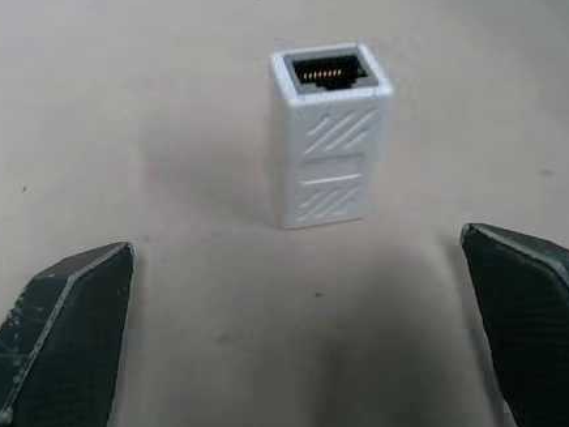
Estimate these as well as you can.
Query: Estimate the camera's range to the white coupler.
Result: 97mm
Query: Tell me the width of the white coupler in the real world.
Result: 19mm
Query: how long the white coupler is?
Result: 37mm
